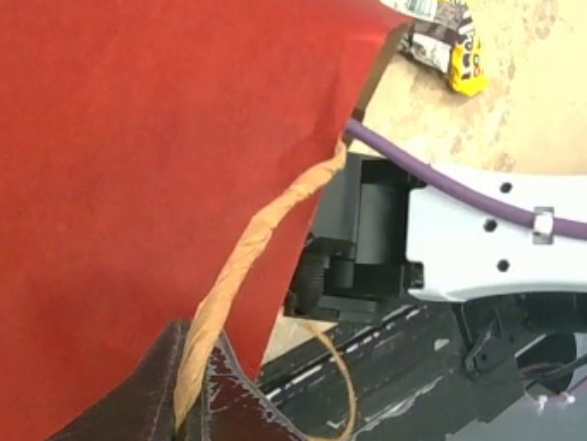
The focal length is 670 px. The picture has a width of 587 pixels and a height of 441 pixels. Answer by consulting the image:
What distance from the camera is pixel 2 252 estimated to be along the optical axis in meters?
0.215

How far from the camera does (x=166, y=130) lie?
0.732ft

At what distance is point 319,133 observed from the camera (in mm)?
216

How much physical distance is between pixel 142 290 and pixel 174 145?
5.0 cm

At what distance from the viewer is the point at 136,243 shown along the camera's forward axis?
0.695 feet

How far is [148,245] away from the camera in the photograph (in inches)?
8.31

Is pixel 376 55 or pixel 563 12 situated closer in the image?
pixel 376 55

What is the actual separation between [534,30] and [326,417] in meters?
0.449

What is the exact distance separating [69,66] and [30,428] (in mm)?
123

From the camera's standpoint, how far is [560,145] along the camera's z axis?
2.341 ft

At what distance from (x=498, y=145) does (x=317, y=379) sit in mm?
297

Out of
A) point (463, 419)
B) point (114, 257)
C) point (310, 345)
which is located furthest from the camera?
point (463, 419)

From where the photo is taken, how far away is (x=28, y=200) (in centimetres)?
22.0

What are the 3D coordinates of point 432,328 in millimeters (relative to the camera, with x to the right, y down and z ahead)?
(118, 92, 585)

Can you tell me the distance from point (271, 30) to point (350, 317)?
0.156 m

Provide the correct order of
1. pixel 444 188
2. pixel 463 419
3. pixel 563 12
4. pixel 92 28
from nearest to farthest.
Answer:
pixel 92 28
pixel 444 188
pixel 463 419
pixel 563 12

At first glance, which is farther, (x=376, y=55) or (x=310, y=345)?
(x=310, y=345)

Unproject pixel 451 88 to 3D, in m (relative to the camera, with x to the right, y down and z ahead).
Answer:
(0.142, -0.119, 0.621)

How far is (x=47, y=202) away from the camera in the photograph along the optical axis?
0.219 m

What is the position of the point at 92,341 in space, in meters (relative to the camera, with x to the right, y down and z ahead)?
(-0.062, 0.037, 0.202)

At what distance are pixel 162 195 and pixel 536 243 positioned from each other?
6.38 inches

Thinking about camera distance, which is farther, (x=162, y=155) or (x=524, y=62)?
(x=524, y=62)

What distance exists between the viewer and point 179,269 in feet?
0.675
